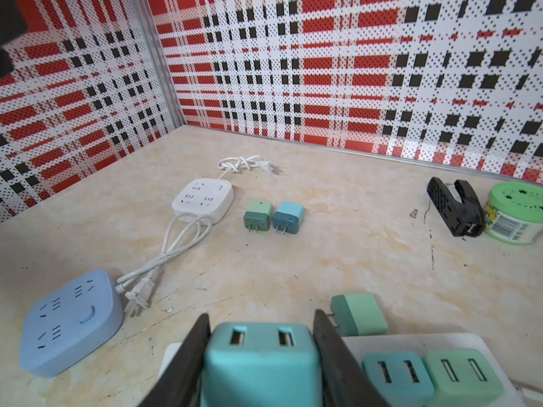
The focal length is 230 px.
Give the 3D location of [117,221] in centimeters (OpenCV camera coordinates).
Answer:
(-30.6, 3.4, 43.4)

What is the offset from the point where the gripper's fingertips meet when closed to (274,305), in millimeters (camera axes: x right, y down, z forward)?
(10, 70, 192)

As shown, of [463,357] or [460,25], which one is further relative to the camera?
[460,25]

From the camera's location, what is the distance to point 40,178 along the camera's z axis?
547 mm

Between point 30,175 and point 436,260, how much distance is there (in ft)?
2.815

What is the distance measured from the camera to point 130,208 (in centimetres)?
46.2

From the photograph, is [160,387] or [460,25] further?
[460,25]

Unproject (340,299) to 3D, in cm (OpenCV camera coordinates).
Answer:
(7.6, 9.9, 26.0)

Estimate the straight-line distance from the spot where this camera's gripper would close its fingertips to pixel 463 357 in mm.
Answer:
168

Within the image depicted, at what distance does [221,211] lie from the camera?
407mm

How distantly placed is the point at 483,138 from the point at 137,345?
66.3cm

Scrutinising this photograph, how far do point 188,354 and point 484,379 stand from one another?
0.662ft

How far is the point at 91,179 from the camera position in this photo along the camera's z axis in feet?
1.870

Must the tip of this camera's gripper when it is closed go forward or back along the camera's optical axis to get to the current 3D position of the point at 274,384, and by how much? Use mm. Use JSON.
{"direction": "back", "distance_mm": 23}

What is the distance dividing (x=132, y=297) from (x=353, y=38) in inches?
22.81

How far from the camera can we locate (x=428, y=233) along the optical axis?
35.0cm

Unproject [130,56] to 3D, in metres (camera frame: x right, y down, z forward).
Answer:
(-0.431, -0.421, 0.658)

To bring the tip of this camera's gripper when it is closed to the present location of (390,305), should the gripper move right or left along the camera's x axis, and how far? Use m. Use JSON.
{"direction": "right", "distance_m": 0.145}

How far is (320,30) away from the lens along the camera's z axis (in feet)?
1.596

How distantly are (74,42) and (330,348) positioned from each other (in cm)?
81.8

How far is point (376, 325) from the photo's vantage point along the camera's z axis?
0.237 metres

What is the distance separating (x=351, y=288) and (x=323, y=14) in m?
0.495

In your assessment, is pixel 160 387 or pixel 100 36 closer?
pixel 160 387

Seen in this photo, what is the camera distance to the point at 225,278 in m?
0.321

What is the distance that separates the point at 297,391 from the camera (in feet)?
0.239

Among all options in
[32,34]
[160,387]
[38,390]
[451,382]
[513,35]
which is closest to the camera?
[160,387]

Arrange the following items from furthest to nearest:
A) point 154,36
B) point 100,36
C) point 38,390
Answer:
point 154,36 → point 100,36 → point 38,390
